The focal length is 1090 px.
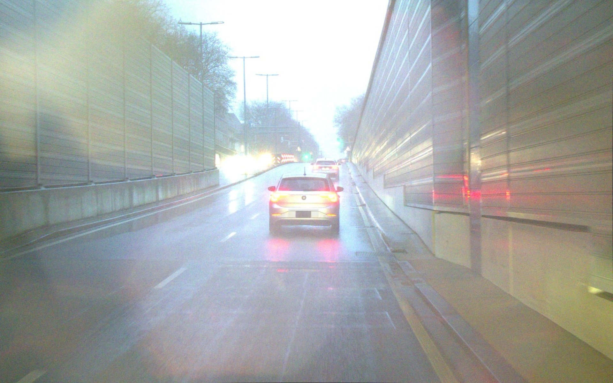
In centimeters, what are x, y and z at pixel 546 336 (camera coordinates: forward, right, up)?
(1008, 223, -136)

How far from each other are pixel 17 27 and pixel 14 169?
2938mm

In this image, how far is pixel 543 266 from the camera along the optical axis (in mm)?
11349

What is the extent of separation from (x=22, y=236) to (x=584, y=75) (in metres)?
14.9

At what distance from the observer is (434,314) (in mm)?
12317

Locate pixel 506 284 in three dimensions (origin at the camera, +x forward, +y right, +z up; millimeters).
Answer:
(14129, 2611, -1247)

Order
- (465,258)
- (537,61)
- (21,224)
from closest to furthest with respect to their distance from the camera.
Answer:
(537,61) < (465,258) < (21,224)

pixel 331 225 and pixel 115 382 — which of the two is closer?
pixel 115 382

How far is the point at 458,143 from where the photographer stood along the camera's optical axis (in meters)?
17.8

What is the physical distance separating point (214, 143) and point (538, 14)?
43.9 m

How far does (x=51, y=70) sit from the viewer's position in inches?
982

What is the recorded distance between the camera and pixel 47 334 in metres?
10.3

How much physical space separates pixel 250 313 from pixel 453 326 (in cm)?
230

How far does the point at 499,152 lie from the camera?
14.5m

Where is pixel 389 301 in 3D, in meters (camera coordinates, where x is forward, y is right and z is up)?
(13.01, 1.01, -1.35)

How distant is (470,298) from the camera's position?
13159 millimetres

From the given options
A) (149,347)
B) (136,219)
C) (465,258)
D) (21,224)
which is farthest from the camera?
(136,219)

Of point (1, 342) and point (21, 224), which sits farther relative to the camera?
point (21, 224)

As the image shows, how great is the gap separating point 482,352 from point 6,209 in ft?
44.9

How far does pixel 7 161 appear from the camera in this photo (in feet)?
71.1

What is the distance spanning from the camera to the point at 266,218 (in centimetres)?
2523

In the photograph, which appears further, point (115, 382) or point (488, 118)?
point (488, 118)

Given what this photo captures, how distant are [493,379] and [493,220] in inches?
279
